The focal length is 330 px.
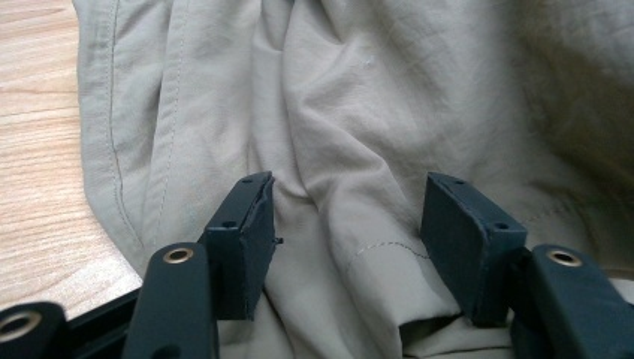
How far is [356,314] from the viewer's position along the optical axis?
0.274 ft

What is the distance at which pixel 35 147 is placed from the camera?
127 millimetres

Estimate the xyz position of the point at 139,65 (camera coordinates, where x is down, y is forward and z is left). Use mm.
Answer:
(-48, 134, 74)

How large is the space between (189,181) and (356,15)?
0.090 m

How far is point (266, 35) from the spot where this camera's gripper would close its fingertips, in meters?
0.084

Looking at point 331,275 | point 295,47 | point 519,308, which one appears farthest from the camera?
point 295,47

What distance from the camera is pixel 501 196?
102 millimetres

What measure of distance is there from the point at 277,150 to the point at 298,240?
0.104ft

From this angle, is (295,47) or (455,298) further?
(295,47)

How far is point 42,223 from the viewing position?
0.112 metres

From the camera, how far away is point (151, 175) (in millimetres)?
101

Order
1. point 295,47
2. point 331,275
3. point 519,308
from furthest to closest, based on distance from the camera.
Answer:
point 295,47 → point 331,275 → point 519,308

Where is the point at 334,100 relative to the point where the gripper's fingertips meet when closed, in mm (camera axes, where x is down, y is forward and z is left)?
(-35, 0, 4)

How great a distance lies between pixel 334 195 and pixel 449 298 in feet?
0.134

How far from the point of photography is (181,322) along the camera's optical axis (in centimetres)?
4.9

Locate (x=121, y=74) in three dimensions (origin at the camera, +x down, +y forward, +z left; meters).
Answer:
(-0.042, 0.129, 0.078)

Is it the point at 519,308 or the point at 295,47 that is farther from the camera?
the point at 295,47

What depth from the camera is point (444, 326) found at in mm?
79

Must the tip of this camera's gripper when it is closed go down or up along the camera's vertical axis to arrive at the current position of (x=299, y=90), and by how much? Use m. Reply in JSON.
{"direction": "up", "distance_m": 0.039}

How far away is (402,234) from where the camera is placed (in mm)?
93

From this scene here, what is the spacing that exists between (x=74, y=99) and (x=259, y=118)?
3.48 inches

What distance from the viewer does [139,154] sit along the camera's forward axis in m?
0.110

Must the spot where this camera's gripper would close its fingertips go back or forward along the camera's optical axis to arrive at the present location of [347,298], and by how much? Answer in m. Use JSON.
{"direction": "back", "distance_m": 0.028}

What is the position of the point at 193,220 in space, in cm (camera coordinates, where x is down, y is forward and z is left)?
(1.2, 9.5, 3.6)

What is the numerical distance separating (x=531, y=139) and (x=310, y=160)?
0.072m

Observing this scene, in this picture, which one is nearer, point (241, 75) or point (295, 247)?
point (295, 247)

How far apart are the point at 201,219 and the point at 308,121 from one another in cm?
4.5
